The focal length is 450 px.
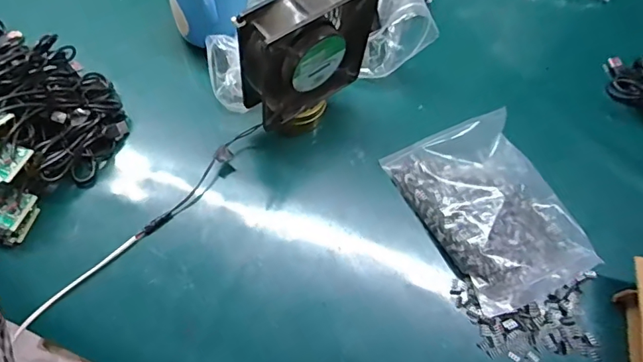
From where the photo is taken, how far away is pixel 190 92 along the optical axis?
58.6 centimetres

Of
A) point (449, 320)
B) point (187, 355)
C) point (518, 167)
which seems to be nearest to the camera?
point (187, 355)

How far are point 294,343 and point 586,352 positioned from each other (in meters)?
0.26

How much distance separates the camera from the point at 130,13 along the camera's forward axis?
0.57 m

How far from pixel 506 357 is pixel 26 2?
0.67 metres

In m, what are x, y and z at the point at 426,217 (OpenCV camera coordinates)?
(0.101, 0.037, 0.454)

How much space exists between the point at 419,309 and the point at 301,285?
10.8 cm

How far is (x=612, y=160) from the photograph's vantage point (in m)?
0.52

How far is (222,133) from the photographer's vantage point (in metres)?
0.60

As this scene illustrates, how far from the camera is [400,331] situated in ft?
1.32

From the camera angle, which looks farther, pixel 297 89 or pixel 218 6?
pixel 218 6

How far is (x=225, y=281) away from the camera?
405mm

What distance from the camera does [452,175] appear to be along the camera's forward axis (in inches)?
19.02

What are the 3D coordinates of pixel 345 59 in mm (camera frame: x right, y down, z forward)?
(21, -116, 449)

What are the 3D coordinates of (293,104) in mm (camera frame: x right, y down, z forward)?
(-29, -74, 445)

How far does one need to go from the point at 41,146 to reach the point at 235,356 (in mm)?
276

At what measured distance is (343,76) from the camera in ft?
1.55

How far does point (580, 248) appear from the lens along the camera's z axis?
17.47 inches

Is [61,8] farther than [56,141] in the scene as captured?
Yes

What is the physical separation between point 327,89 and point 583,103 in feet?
0.98

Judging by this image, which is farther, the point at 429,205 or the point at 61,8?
the point at 61,8

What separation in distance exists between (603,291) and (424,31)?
0.31 m

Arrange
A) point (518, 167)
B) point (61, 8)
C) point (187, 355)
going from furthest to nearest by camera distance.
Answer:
point (61, 8) → point (518, 167) → point (187, 355)
